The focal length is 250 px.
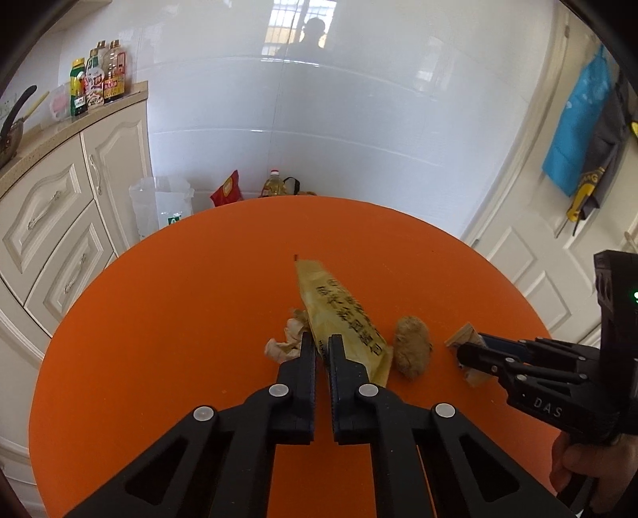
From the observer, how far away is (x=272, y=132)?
0.696 meters

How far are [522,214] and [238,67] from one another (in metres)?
1.175

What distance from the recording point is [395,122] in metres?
0.630

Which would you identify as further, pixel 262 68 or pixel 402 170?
pixel 402 170

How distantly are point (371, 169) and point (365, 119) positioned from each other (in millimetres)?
174

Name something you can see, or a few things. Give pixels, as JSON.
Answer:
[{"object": "oil bottle", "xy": [275, 185]}, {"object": "crumpled tissue", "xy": [289, 342]}, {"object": "white door", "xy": [530, 255]}, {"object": "round orange table", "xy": [179, 318]}, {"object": "yellow sauce sachet", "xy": [339, 310]}, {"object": "red pouch", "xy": [228, 189]}]

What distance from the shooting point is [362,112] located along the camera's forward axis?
0.622m

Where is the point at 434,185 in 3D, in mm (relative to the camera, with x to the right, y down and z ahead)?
(409, -296, 759)

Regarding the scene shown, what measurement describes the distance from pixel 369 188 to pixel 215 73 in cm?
65.6

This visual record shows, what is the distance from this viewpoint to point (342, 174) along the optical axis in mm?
782

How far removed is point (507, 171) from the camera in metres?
0.652

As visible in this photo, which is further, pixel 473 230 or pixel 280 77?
pixel 473 230

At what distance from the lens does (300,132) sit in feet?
2.267

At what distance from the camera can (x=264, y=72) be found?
0.550 metres

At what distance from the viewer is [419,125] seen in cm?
62.2

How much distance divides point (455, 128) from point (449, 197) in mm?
259

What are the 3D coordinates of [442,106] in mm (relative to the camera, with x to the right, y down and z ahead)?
(381, -496, 559)

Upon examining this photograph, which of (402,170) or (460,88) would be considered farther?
(402,170)
